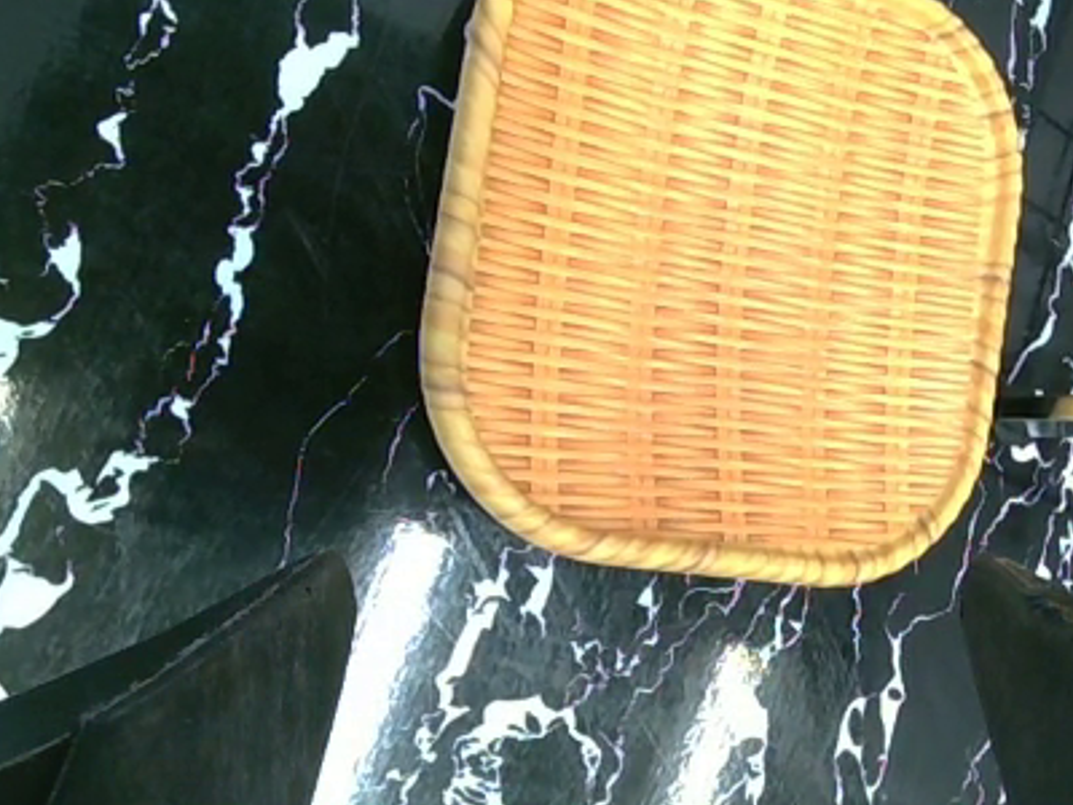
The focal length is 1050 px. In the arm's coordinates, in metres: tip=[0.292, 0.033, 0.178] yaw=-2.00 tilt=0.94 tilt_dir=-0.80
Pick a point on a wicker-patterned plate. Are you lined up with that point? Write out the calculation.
Wicker-patterned plate: pixel (717, 304)
Spot straight below the gripper: (403, 505)
Gap right in the image ≈ 0.097 m
Gap up in the image ≈ 0.063 m
Image right, in the arm's axes = (cos(yaw), sin(yaw)) = (cos(-2.00), sin(-2.00)) = (-0.416, -0.909)
Image up, in the arm's axes = (-sin(yaw), cos(yaw)) = (0.909, -0.416)
Move = gap right · image right + gap up · image up = 0.097 · (-0.416, -0.909) + 0.063 · (0.909, -0.416) = (0.017, -0.114) m
Goal = tip + move = (0.292, 0.033) + (0.017, -0.114) = (0.309, -0.081) m
Length of the move = √(0.017² + (-0.114)²) = 0.115 m
Lined up (within 0.02 m)? 0.115 ≥ 0.02, so no
